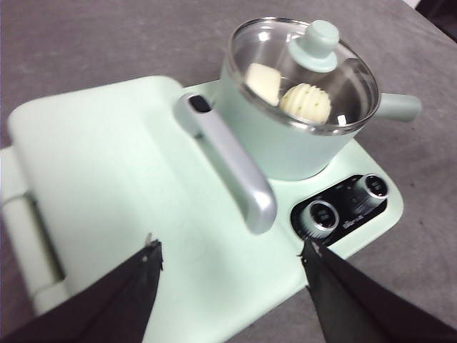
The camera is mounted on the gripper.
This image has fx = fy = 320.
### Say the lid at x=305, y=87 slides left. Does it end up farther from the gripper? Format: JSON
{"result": false}

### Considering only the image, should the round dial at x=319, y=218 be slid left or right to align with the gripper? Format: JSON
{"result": "left"}

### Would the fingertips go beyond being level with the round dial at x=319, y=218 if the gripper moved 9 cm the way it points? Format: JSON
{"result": false}

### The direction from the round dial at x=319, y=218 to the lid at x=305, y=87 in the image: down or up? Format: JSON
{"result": "up"}

